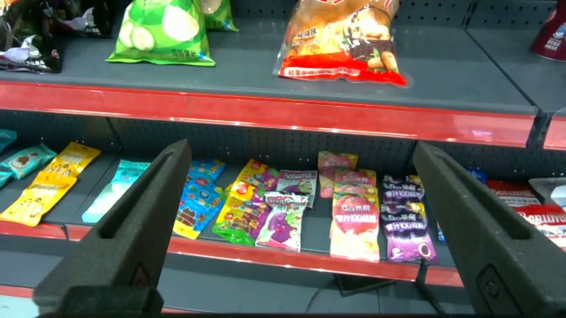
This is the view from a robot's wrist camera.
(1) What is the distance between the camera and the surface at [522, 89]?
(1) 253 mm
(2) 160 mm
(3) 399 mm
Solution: (3) 399 mm
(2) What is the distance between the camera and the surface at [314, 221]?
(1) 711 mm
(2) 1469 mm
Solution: (1) 711 mm
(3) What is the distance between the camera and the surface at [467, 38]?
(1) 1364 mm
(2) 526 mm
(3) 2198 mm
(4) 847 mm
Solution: (2) 526 mm
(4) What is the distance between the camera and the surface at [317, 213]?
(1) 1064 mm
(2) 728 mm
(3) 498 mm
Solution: (2) 728 mm
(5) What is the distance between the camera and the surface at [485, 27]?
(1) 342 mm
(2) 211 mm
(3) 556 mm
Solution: (3) 556 mm
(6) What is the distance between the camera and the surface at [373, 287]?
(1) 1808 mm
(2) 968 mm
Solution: (2) 968 mm
